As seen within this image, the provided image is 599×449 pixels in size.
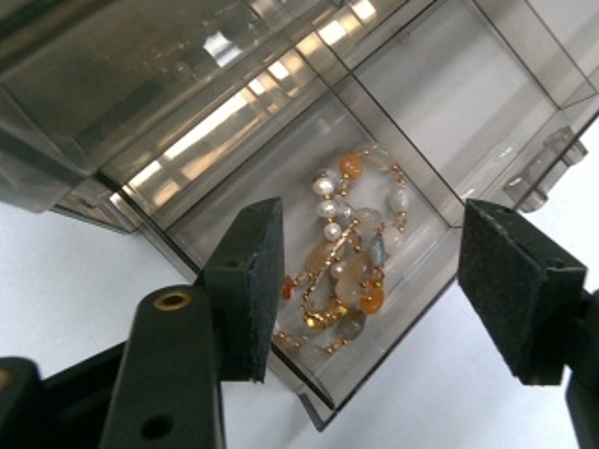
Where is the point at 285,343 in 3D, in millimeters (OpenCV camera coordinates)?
(-4, 38, 129)

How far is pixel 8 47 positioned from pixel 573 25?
0.656 feet

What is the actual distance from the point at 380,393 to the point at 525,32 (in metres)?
0.151

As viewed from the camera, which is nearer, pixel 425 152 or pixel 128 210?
pixel 128 210

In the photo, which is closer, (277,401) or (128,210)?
(128,210)

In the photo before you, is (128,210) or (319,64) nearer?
(128,210)

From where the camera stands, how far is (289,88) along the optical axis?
0.454 feet

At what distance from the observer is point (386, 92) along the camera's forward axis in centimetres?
14.4

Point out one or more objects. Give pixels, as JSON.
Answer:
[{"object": "beaded bracelet", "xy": [343, 257]}]

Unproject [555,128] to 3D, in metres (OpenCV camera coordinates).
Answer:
(0.099, -0.037, 0.148)

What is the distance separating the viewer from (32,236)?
126mm

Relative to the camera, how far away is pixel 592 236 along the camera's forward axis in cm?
15.2

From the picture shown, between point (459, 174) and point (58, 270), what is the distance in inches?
5.32

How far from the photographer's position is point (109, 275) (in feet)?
0.419

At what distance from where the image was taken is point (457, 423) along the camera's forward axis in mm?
137

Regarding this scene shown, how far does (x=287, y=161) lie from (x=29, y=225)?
0.260ft

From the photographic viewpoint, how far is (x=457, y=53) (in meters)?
0.150

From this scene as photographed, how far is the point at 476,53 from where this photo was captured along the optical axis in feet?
0.498
